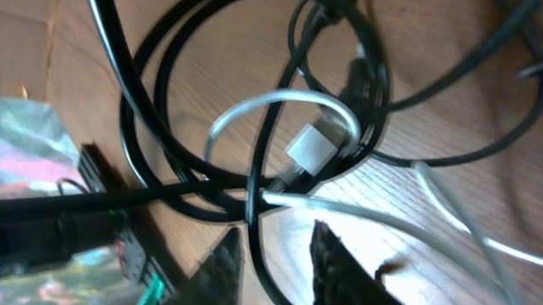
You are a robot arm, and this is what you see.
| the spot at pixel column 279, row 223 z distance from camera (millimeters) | 265 |
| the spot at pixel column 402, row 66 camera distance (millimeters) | 192 |
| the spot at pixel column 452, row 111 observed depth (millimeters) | 176 |
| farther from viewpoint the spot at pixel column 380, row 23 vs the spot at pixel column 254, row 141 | spot at pixel column 254, row 141 |
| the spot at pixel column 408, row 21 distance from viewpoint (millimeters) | 189 |
